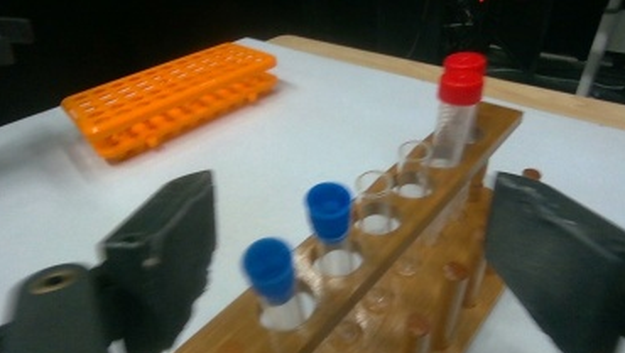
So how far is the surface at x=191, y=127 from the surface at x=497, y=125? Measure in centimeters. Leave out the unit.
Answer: 34.5
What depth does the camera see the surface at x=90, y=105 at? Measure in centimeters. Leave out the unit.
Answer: 41.7
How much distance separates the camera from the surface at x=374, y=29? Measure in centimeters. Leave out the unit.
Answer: 163.7
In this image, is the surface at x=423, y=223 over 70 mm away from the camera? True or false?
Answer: true
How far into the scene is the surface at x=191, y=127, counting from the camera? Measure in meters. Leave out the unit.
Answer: 0.448
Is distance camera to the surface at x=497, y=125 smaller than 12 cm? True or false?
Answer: false
